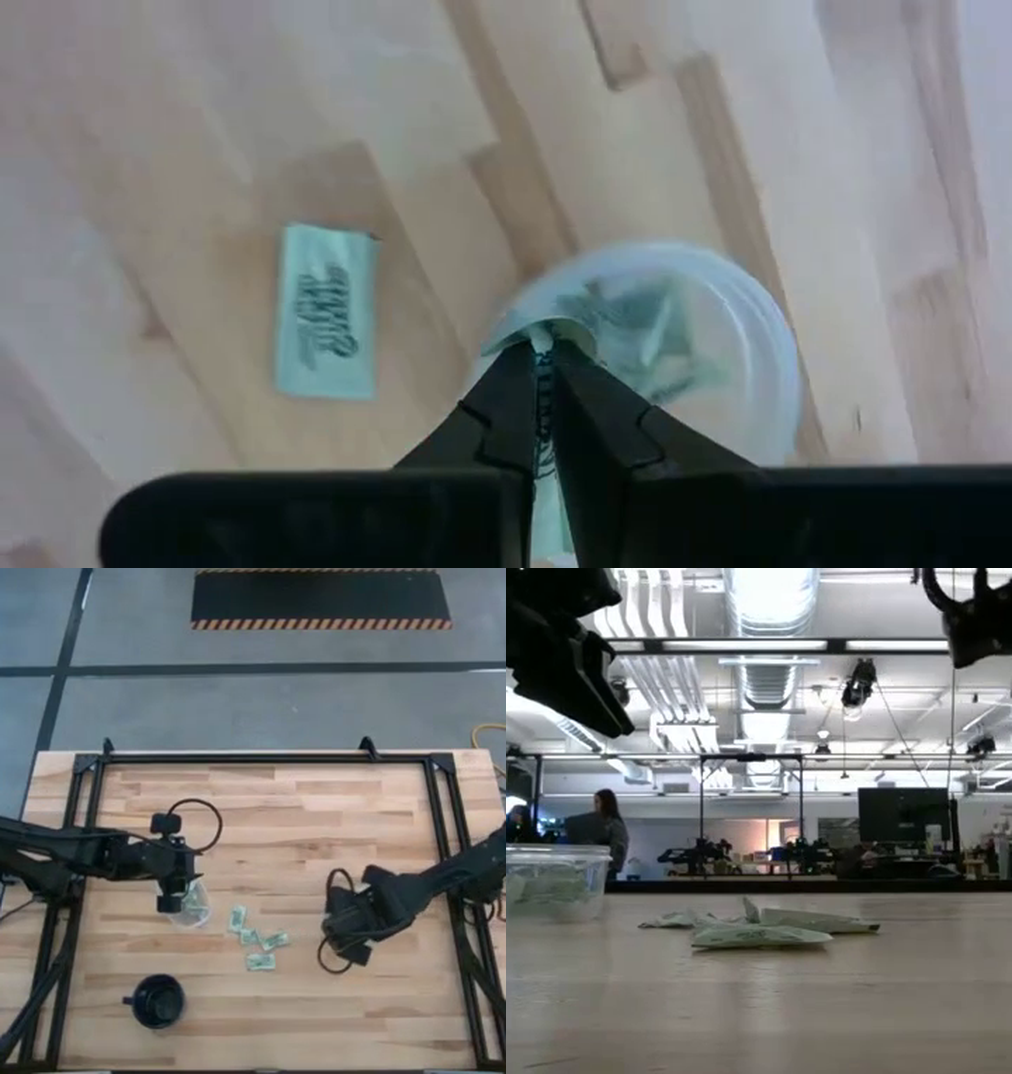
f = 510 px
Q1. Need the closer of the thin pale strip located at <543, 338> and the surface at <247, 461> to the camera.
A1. Of the thin pale strip located at <543, 338> and the surface at <247, 461>, the lower depth value goes to the thin pale strip located at <543, 338>.

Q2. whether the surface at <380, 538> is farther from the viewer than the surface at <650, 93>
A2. nope

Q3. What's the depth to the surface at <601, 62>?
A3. The camera is separated from the surface at <601, 62> by 7.2 in.

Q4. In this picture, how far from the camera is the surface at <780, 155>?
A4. The surface at <780, 155> has a depth from the camera of 7.9 in.

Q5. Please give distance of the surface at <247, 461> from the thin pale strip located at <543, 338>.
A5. The straight-line distance between the surface at <247, 461> and the thin pale strip located at <543, 338> is 5.6 in.

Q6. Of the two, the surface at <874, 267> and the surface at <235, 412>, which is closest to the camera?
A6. Comparing the surface at <874, 267> and the surface at <235, 412>, the smaller distance from the camera belongs to the surface at <235, 412>.

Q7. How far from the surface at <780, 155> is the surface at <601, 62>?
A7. The distance of the surface at <601, 62> from the surface at <780, 155> is about 3.2 in.

